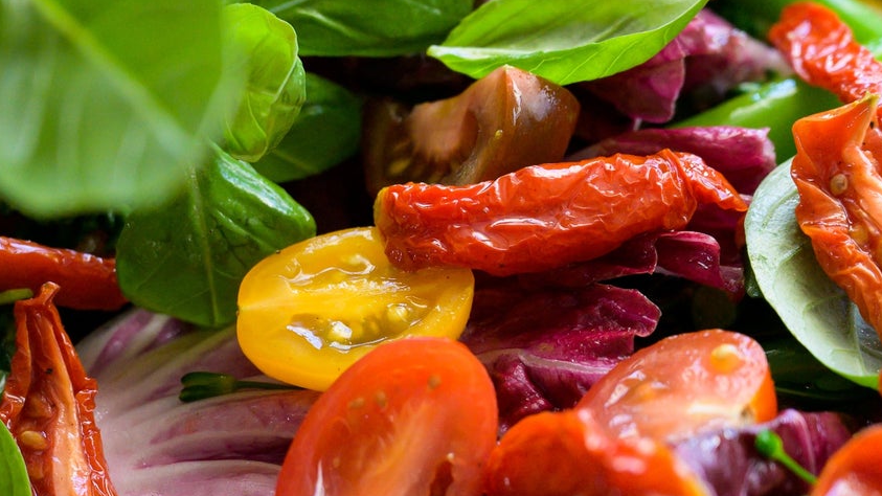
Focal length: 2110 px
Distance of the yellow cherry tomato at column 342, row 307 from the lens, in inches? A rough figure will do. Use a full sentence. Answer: The distance between the lens and the yellow cherry tomato at column 342, row 307 is 11 inches.
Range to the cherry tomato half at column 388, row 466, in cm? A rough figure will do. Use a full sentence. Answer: The cherry tomato half at column 388, row 466 lies at roughly 25 centimetres from the camera.
